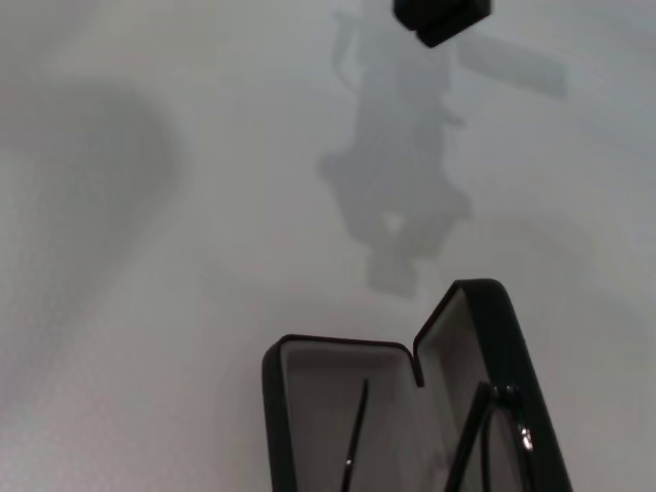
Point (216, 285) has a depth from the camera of 28.0 centimeters.
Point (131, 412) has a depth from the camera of 24.1 centimeters.
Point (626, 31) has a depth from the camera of 55.4 centimeters.
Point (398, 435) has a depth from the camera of 26.6 centimeters.
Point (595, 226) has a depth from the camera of 40.7 centimeters.
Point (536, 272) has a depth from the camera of 36.5 centimeters.
